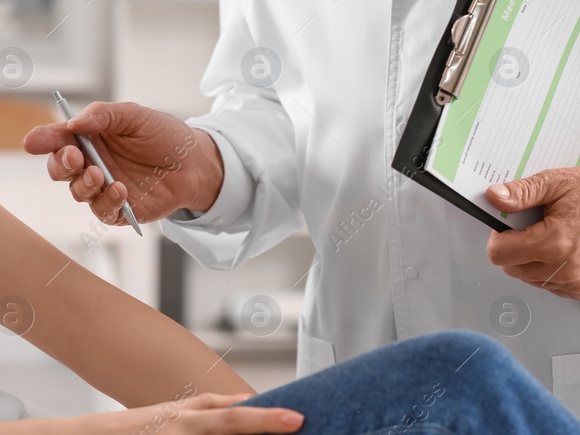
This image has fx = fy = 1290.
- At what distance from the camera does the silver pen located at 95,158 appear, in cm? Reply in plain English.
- Close to 91.9cm.
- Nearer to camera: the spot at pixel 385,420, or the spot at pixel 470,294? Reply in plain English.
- The spot at pixel 385,420 is closest.
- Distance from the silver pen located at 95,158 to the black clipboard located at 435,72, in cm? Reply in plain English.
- 25.9cm
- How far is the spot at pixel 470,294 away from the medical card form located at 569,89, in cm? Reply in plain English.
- About 17.0cm apart.
